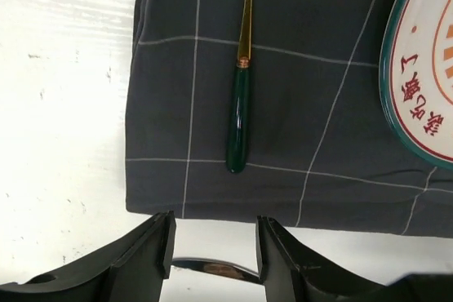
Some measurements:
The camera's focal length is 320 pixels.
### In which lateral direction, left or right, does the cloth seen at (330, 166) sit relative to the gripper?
right

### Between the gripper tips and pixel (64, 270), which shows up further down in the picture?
Pixel (64, 270)

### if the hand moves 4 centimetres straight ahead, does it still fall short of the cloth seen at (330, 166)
Yep

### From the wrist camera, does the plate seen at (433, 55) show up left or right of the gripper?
right

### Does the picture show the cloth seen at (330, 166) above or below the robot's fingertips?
Above

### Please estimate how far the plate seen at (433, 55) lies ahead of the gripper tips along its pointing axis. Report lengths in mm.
103

